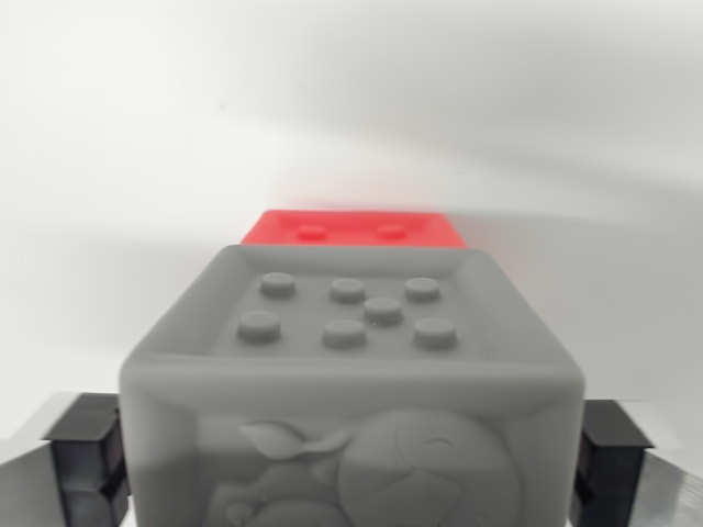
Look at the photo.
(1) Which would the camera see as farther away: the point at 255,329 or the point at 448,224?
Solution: It would be the point at 448,224.
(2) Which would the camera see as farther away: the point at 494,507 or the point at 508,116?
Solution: It would be the point at 508,116.
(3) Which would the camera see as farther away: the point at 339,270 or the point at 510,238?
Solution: It would be the point at 510,238.
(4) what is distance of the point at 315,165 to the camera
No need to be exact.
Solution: 17 cm, roughly.
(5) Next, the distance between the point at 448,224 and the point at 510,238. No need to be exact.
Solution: It's about 2 cm.
